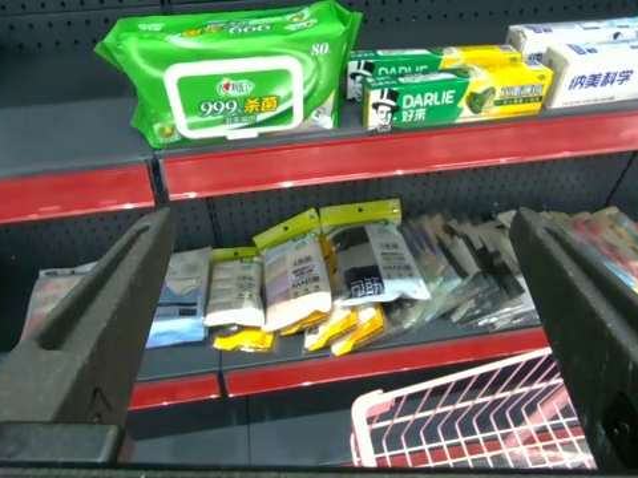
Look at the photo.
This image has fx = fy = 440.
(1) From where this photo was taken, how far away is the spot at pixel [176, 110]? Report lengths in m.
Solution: Close to 0.378 m.
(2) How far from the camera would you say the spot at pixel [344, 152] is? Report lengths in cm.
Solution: It's 43.1 cm away.
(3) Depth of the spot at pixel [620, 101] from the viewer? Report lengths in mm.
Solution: Somewhere near 501 mm.
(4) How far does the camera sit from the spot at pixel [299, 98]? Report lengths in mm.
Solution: It's 392 mm away.
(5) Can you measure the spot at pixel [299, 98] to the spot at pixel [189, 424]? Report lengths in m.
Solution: Somewhere around 0.873 m.
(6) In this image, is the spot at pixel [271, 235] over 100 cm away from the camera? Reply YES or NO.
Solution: NO
